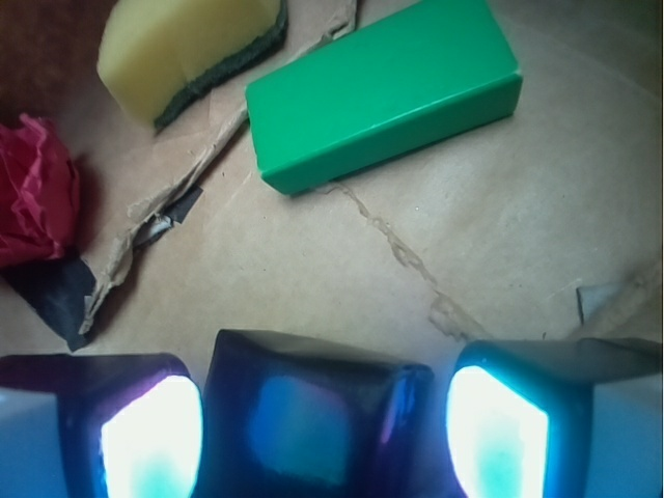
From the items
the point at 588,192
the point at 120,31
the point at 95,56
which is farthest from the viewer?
the point at 95,56

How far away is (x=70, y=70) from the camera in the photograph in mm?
145

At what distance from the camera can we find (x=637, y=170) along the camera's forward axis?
2.51 inches

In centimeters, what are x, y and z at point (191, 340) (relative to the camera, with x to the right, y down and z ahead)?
(-3.7, 2.6, 10.1)

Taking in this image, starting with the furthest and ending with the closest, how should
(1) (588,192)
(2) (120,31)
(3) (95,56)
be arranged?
(3) (95,56) > (2) (120,31) > (1) (588,192)

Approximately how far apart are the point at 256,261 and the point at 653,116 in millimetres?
100

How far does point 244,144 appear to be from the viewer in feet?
0.35

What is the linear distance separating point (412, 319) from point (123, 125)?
13.3 centimetres

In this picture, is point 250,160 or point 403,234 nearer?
point 403,234

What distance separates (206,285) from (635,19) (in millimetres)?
131

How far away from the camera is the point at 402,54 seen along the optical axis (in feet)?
0.24

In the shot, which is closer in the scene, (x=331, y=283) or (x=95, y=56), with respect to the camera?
(x=331, y=283)

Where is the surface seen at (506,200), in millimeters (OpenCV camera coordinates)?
(42, -12, 74)

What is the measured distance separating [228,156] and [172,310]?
0.05 m

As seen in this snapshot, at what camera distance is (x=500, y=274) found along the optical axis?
72 millimetres

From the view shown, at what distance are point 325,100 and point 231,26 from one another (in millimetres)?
44

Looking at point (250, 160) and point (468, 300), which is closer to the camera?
point (468, 300)

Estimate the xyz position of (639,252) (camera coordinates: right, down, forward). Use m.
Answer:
(0.063, 0.000, 0.061)

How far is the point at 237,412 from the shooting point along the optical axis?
0.07 metres

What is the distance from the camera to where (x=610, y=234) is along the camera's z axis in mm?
64

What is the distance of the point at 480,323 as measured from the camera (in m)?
0.07

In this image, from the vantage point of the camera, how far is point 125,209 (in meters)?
0.12

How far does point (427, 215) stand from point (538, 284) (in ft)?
0.09
